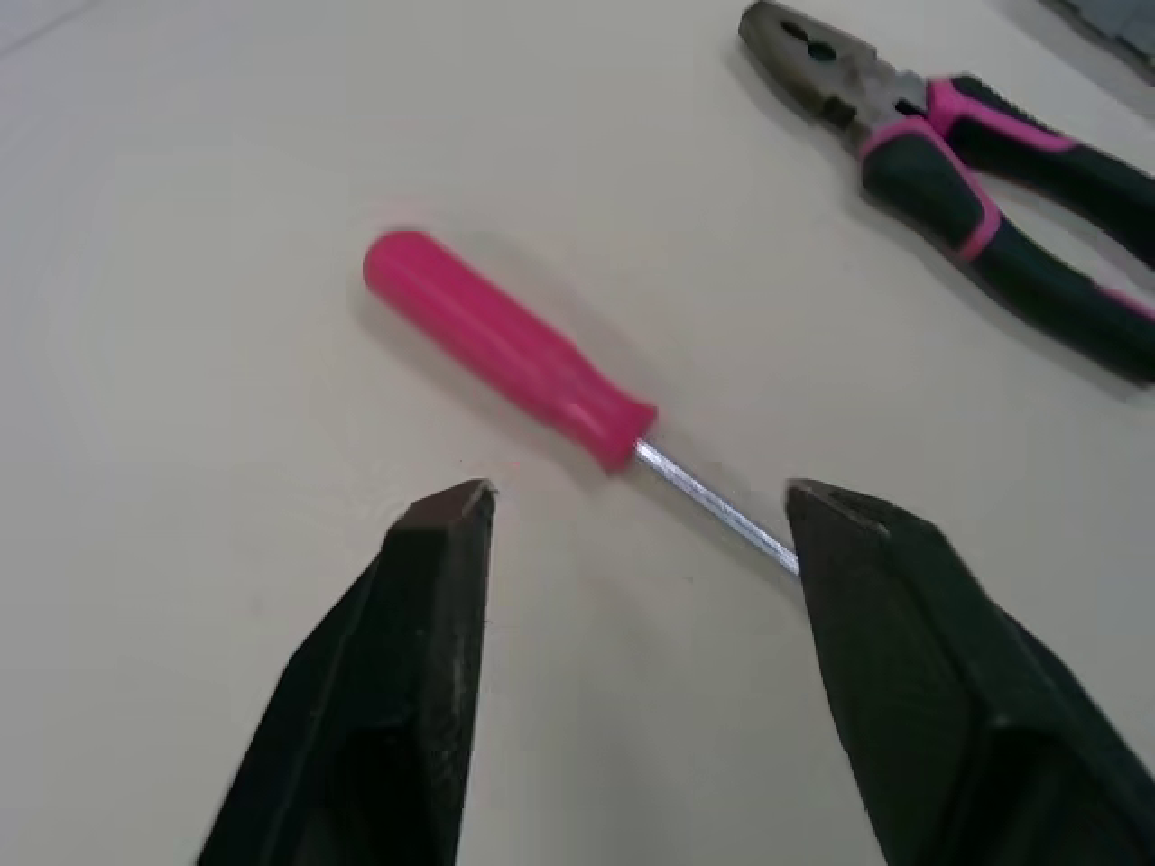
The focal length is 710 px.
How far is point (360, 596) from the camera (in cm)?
7.0
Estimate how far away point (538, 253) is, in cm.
20.7
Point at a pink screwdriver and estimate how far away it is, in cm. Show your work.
Pixel: (506, 350)
Endpoints: (567, 433), (607, 380)
Size in pixels = √((607 - 567)² + (433 - 380)²) = 66 px
Real size ≈ 1.6 cm
Distance = focal length × real size / size in pixels = 710 × 1.6 / 66 = 17.2 cm
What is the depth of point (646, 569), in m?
0.173
